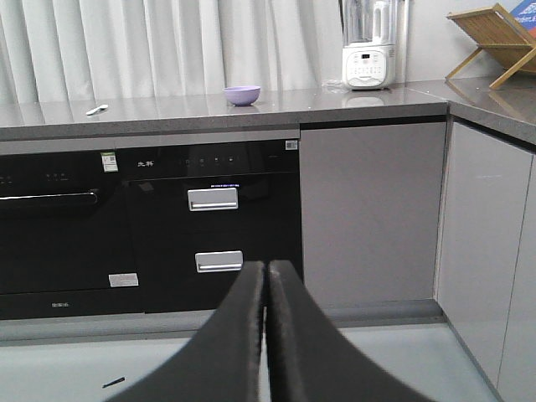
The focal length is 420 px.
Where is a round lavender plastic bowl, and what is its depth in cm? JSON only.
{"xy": [239, 95], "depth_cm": 138.4}
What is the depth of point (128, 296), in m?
1.462
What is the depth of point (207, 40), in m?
1.686
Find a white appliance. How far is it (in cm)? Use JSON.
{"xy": [374, 17], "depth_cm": 154.6}
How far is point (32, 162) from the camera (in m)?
1.339
